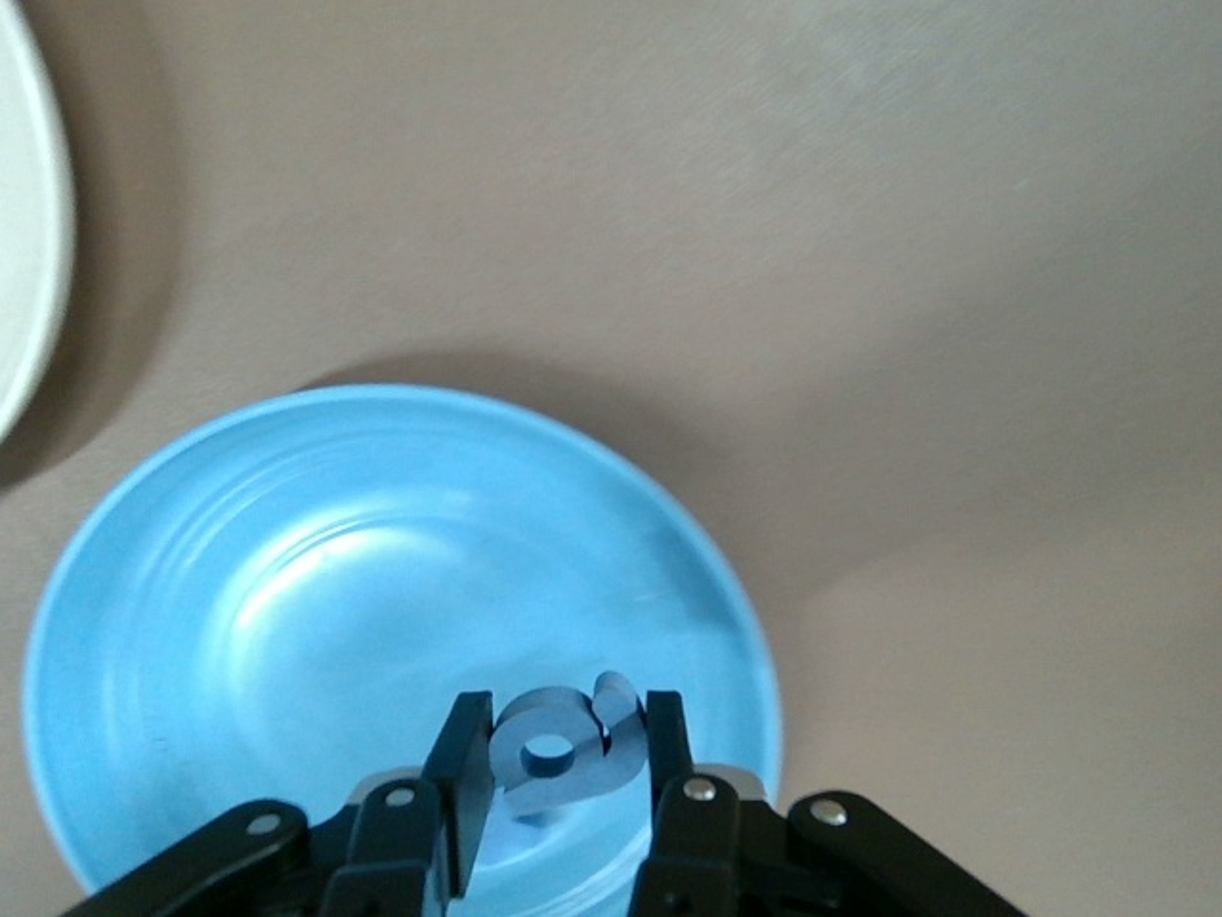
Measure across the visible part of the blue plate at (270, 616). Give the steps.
Actual span ≈ 17.9 cm
Edges: (29, 663), (727, 565)
Apparent span = √((727 − 29)² + (663 − 565)²) = 705 px
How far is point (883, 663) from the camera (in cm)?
21.8
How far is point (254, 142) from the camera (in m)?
0.184
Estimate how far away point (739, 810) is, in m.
0.113
